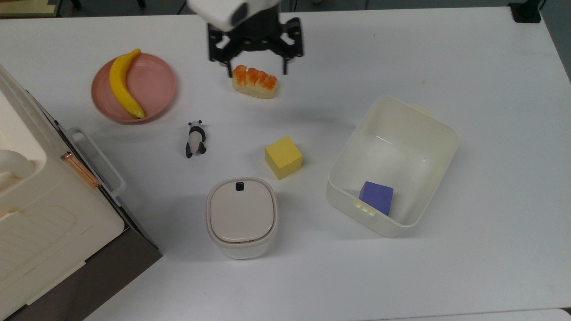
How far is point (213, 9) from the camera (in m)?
0.476
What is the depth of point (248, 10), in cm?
49.8
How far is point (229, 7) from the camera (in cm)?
47.4
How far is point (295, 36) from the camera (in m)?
0.600
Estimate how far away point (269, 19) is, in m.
0.543
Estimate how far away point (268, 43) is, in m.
0.599
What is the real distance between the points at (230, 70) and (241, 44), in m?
0.075
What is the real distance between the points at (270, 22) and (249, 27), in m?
0.030
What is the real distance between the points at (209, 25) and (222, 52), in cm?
5.4
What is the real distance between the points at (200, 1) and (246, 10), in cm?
5.7
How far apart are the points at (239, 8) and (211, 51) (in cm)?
14.5
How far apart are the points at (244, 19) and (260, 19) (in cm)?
2.2
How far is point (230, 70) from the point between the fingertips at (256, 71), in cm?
4.7
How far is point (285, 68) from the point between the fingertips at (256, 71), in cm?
5.2
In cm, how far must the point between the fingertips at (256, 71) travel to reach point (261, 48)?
6.8
